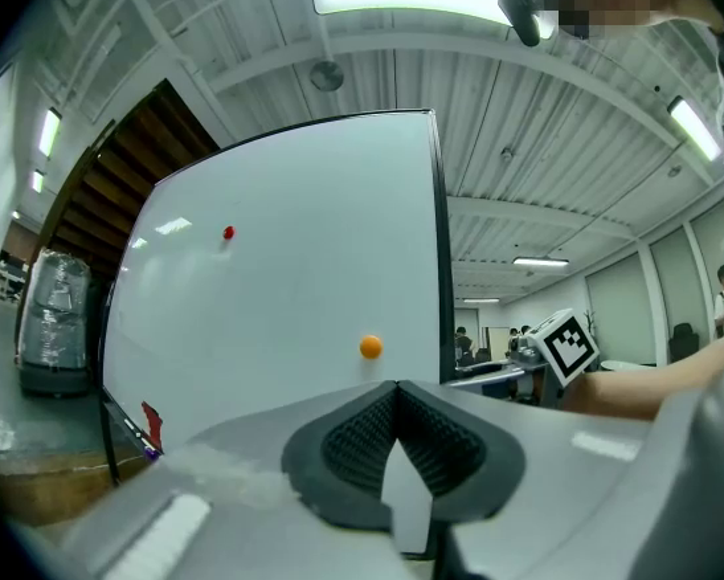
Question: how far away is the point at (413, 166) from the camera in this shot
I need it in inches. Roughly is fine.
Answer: approx. 13 inches

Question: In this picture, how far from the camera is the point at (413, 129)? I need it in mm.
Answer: approx. 361 millimetres

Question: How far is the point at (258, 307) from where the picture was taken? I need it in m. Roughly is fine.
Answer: approx. 0.32 metres

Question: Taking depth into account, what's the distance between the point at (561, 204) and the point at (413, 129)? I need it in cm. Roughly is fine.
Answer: approx. 283 centimetres

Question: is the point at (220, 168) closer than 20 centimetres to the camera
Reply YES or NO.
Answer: NO

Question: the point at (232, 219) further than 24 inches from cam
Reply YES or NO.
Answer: NO

